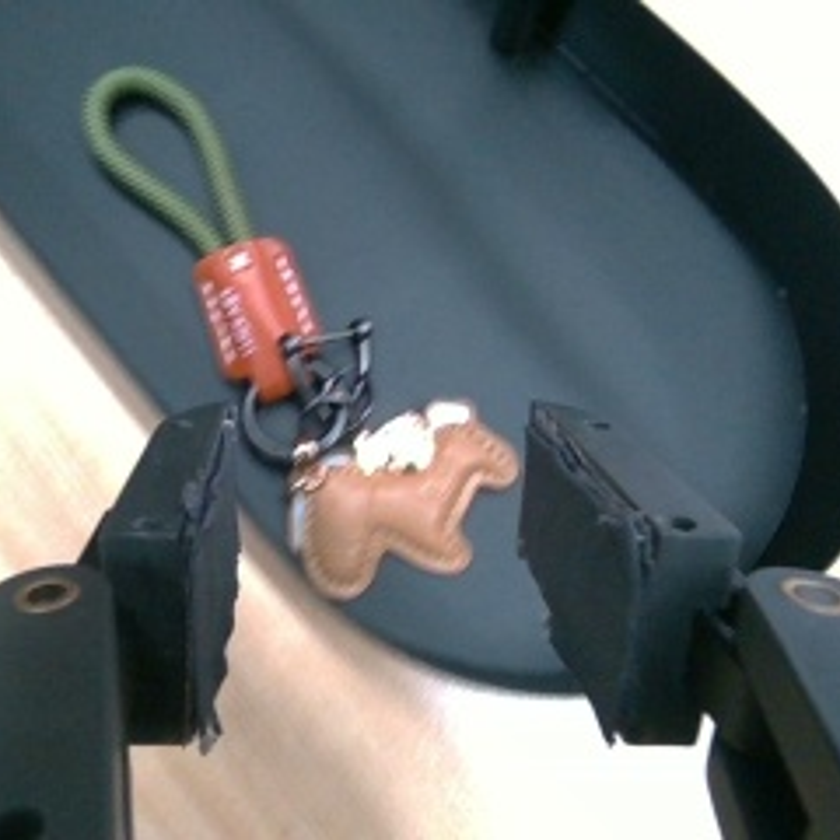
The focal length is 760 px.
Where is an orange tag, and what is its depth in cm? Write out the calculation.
Location: (250, 281)
Opposite edges: (235, 243), (286, 396)
Size in the image = √((286 − 235)² + (396 − 243)²) = 161 px
Real size ≈ 4.2 cm
Distance = focal length × real size / size in the image = 760 × 4.2 / 161 = 19.8 cm
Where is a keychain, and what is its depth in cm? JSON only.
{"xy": [383, 484], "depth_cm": 18.3}
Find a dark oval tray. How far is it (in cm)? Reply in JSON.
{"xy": [547, 204], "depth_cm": 20.7}
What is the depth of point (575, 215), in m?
0.21
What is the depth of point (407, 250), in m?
0.20
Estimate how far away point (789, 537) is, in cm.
18.2
